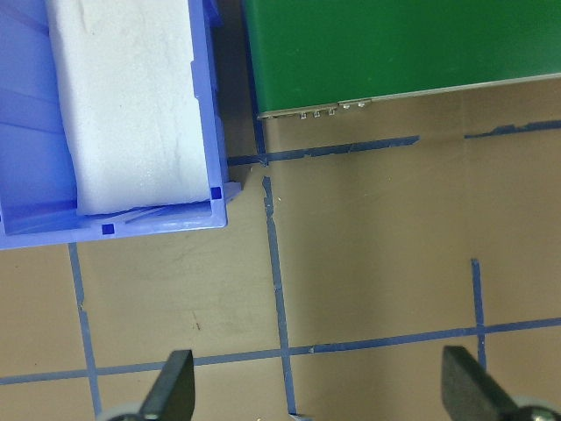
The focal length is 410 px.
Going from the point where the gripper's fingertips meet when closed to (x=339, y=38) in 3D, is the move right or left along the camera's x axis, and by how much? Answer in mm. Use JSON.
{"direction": "right", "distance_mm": 43}

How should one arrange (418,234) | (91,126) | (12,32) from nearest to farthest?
(12,32) → (91,126) → (418,234)

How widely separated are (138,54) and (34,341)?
1.200 ft

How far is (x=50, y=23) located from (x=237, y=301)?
36.9 centimetres

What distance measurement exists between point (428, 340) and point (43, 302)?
472 mm

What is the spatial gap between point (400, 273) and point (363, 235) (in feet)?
0.21

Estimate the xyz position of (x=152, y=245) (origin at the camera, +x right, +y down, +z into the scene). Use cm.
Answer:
(-15.5, 4.0, 48.7)

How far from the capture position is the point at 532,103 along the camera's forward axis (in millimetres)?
471

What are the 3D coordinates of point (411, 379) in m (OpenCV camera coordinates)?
(0.159, 0.207, 0.503)

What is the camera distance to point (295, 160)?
18.78 inches

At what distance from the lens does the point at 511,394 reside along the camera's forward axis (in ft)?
1.66

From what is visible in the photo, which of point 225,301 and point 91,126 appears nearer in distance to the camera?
point 91,126

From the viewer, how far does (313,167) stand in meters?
0.48

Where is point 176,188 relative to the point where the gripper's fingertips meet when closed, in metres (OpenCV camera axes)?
(-0.129, -0.084, 0.287)

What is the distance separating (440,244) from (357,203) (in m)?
0.11

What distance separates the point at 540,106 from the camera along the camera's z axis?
47.2 cm

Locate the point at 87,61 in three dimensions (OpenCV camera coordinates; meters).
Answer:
(-0.209, -0.161, 0.434)

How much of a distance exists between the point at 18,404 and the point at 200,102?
1.497 ft

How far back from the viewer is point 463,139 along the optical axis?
18.70 inches

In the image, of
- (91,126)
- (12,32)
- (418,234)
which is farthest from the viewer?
(418,234)

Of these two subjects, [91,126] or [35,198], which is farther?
[91,126]

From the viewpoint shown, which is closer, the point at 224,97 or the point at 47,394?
the point at 224,97

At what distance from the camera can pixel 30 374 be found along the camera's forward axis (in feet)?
1.65

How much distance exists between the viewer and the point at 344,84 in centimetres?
39.7

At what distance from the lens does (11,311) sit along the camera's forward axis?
0.49 m

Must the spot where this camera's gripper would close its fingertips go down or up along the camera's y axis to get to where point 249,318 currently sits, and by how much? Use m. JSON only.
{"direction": "down", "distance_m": 0.073}

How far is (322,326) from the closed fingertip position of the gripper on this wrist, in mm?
348
